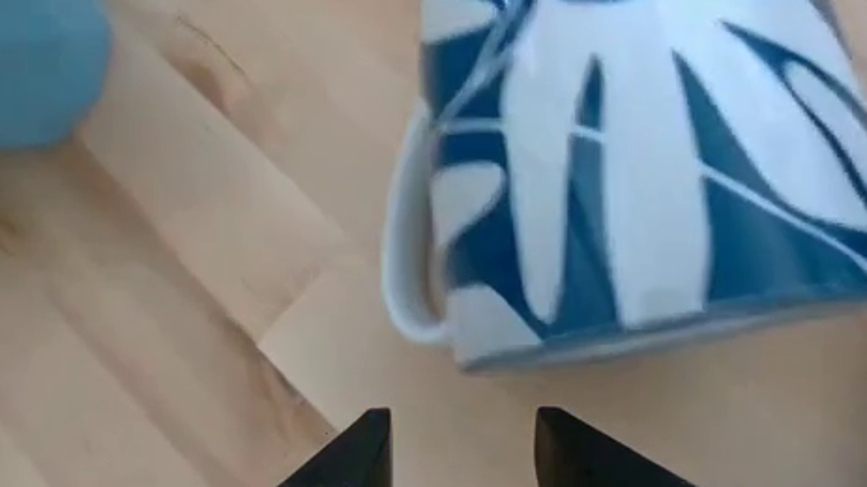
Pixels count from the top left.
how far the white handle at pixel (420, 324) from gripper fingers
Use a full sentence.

The gap between the jaw tips and the white handle at pixel (420, 324) is about 6.9 centimeters.

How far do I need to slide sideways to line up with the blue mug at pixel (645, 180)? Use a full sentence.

I need to move sideways to line up with the blue mug at pixel (645, 180), and the move is 2.3 centimeters right.

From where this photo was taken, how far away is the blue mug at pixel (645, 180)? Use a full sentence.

Judging by eye, the blue mug at pixel (645, 180) is 8.7 centimeters from the camera.

